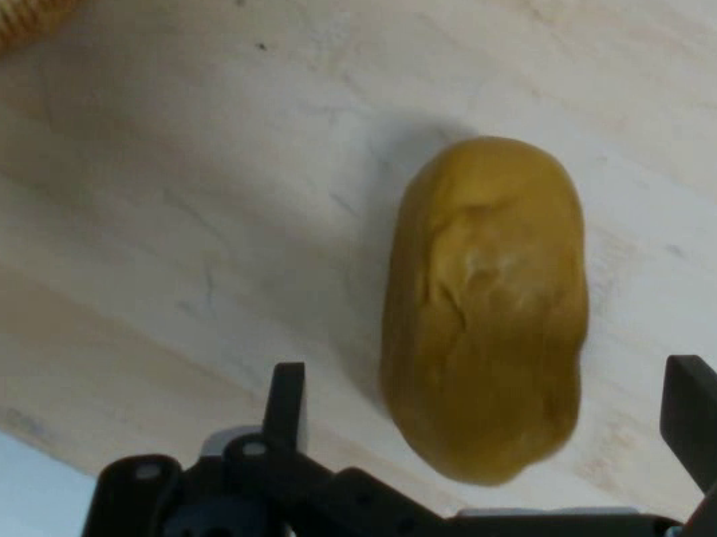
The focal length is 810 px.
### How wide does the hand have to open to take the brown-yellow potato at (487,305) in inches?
~2.2 in

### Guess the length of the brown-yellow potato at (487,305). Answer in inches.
~3.5 in

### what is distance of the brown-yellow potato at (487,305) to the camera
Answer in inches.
~8.0 in

